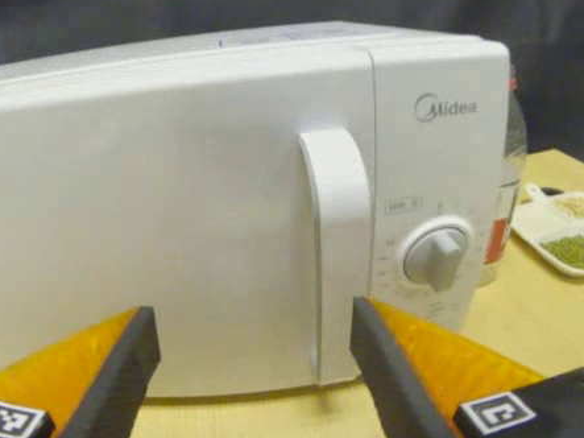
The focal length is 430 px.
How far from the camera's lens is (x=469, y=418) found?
0.267 ft

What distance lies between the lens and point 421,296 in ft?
0.879

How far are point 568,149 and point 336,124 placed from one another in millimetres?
858

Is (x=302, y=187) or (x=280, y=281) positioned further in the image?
(x=280, y=281)

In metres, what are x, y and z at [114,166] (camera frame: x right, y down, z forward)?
(-0.080, -0.024, 0.176)

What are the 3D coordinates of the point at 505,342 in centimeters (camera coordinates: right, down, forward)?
(20.0, 14.2, 34.9)

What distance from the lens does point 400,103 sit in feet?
0.618

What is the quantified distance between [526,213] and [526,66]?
16.33 inches

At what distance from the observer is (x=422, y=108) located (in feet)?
0.631

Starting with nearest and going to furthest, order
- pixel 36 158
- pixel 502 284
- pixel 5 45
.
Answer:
pixel 36 158, pixel 502 284, pixel 5 45

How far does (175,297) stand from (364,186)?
0.409 ft

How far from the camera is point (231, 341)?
0.257 metres

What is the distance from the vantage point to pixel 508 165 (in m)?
0.329

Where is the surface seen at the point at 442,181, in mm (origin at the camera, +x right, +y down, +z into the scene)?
(82, -20, 220)

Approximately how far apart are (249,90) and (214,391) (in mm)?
246

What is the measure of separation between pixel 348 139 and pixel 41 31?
1.984ft

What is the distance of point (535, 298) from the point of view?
1.284ft

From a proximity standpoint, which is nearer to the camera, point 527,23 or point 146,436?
point 146,436

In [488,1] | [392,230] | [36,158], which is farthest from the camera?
[488,1]

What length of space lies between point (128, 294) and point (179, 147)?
104 mm

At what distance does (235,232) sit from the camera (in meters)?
0.207

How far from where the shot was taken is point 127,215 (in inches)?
7.53
